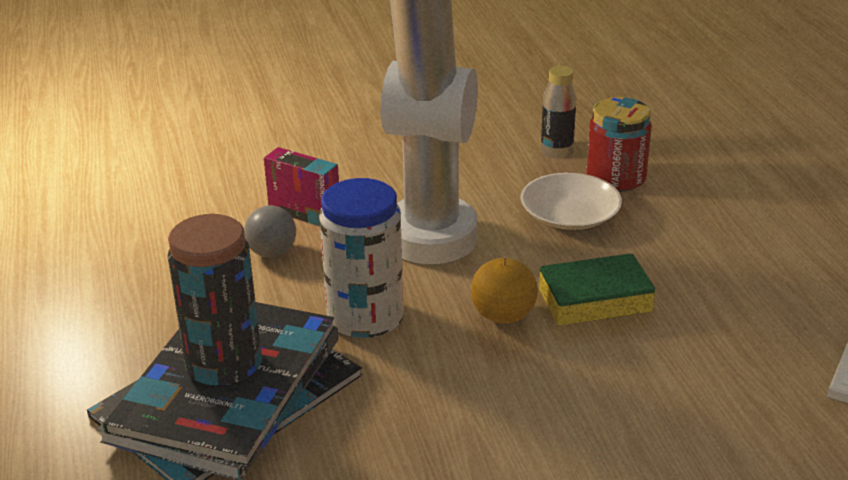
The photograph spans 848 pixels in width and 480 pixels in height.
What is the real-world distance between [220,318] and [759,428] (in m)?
0.511

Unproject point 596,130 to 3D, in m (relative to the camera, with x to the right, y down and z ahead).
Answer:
(0.208, -0.132, 1.454)

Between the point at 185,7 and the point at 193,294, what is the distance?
103.2cm

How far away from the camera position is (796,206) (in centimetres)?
145.3

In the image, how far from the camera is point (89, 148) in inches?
62.90

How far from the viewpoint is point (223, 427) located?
1086 millimetres

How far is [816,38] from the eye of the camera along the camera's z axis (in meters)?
1.850

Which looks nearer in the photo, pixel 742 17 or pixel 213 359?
pixel 213 359

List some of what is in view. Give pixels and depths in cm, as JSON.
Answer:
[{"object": "jar", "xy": [362, 257], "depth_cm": 118.9}, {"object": "bottle", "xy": [558, 114], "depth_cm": 152.1}]

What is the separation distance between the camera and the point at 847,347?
1207mm

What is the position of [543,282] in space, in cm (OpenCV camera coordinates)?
(12.8, 4.6, 129.6)

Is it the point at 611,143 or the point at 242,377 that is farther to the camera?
the point at 611,143

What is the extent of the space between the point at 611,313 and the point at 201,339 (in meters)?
0.436

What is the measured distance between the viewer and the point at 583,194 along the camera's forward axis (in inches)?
57.85

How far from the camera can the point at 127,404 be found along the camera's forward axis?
1.114 m

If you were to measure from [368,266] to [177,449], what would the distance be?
259 mm

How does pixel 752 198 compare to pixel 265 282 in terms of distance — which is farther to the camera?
pixel 752 198

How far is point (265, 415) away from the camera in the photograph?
3.605 ft
